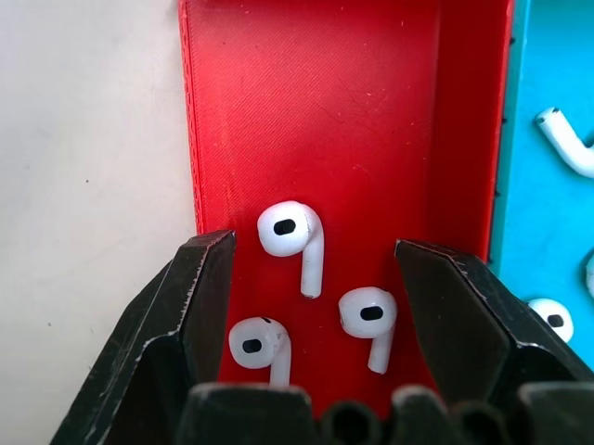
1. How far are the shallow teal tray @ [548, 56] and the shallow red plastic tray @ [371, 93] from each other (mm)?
Roughly 51 millimeters
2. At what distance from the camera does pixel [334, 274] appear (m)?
Roughly 0.111 meters
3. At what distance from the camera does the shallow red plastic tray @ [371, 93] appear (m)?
Roughly 0.104 meters
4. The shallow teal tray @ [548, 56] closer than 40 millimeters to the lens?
No
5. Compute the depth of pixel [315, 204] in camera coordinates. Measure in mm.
Roughly 108 millimeters
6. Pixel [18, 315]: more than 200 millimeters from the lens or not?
No
